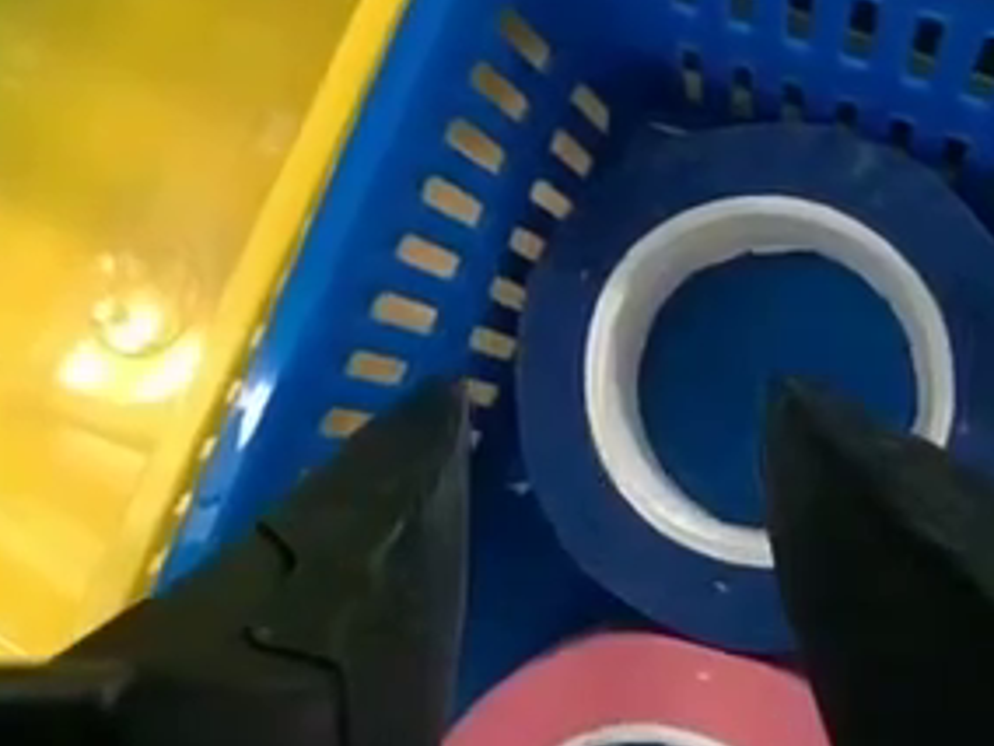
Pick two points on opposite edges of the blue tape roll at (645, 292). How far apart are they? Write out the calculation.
Actual span ≈ 6.6 cm
Edge pixels: (546, 515), (968, 214)
Span in pixels = sqrt((968 - 546)^2 + (515 - 214)^2) = 518 px
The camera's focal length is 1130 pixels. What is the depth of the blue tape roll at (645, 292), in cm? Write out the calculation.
Depth = focal length * actual span / span in pixels = 1130 * 6.6 / 518 = 14.4 cm
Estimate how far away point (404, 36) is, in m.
0.118
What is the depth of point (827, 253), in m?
0.153
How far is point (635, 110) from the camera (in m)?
0.161
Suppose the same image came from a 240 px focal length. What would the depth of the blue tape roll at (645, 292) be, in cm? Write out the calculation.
Depth = focal length * actual span / span in pixels = 240 * 6.6 / 518 = 3.1 cm
